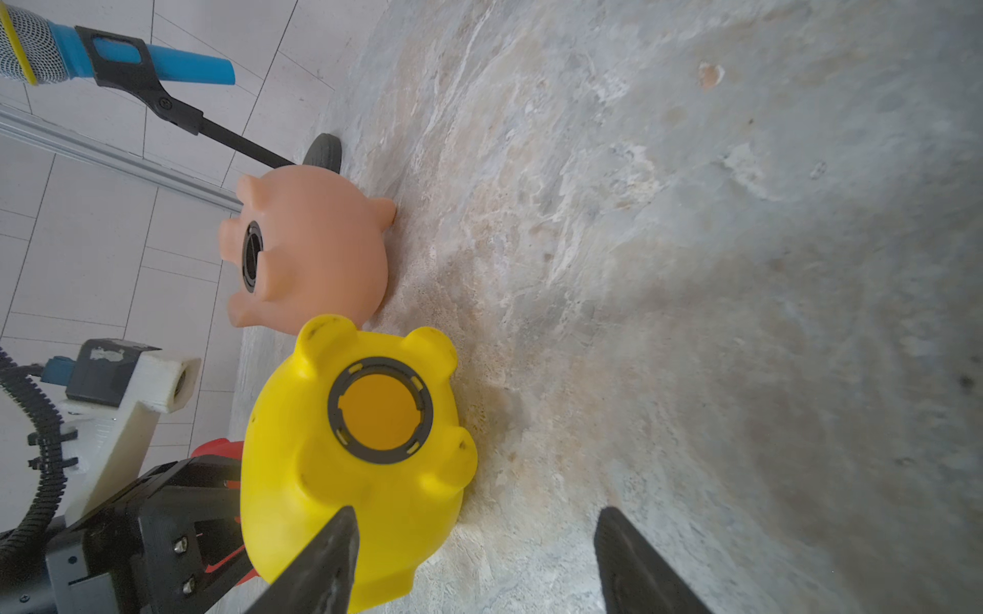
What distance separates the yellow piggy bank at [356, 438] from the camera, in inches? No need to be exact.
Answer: 6 in
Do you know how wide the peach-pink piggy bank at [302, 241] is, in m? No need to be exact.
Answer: 0.12 m
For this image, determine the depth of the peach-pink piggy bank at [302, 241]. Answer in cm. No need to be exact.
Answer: 22 cm
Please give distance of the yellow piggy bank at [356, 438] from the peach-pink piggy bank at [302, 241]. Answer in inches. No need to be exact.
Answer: 5 in
